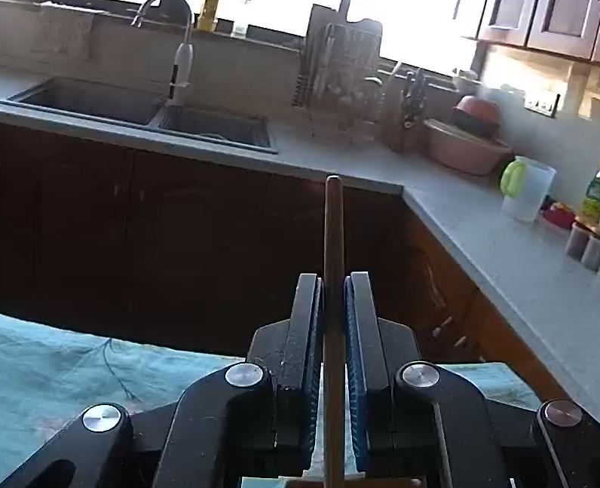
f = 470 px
distance from camera to the surface at [479, 186] (metres)? Number only.
1.42
The surface at [34, 305] and the surface at [365, 422]: which one is nearer to the camera?
surface at [365, 422]
Give the depth of the surface at [194, 68] relative to the camera. Use metres. Number only.
1.49
Relative to the surface at [534, 250], how far back does the surface at [315, 158] sit (metres)? Number only.
0.27
Work out how far the surface at [573, 307] is from the surface at [479, 186]. Use metres. Number only.
0.73
More than 1 m between the camera and the surface at [573, 307]? (Y/N)
N
